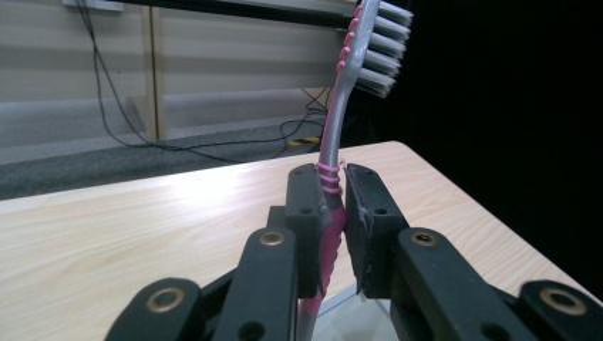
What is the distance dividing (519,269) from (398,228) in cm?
45.8

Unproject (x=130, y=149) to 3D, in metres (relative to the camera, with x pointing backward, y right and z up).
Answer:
(-1.417, -0.792, 0.096)

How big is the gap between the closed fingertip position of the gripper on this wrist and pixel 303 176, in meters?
0.018

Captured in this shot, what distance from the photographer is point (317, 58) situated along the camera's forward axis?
171.5 cm

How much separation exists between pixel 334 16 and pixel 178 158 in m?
0.930

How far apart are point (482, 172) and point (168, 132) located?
143.1 cm

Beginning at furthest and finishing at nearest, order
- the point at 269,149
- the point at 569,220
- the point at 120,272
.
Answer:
the point at 269,149 > the point at 569,220 > the point at 120,272

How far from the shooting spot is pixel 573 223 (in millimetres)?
817

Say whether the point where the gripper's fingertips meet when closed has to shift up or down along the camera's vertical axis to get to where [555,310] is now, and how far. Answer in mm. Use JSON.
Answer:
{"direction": "down", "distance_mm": 17}

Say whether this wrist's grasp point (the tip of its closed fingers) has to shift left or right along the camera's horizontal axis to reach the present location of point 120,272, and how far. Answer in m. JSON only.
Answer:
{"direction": "left", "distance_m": 0.182}

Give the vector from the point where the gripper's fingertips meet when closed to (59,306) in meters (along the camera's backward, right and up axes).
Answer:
(-0.144, -0.214, -0.107)

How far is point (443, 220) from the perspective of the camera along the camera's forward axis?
0.465 m

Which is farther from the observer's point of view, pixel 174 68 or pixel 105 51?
pixel 174 68

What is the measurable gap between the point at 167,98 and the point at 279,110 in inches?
27.32

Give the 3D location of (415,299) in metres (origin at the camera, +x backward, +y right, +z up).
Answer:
(-0.062, 0.023, -0.026)

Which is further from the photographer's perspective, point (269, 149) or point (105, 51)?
point (269, 149)

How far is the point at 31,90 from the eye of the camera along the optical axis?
3.597 ft

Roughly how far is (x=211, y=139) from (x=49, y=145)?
2.254 feet

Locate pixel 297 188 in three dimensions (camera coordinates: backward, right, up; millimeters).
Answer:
(-91, -1, -5)

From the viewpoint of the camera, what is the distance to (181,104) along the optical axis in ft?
5.372

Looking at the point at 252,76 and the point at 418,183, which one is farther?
the point at 252,76

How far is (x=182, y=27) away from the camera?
4.072ft

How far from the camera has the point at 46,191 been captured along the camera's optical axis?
1.140 m

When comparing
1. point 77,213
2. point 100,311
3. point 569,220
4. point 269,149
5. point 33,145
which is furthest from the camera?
point 269,149

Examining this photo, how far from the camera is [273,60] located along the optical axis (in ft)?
5.161

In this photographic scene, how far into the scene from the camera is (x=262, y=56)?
1521 mm
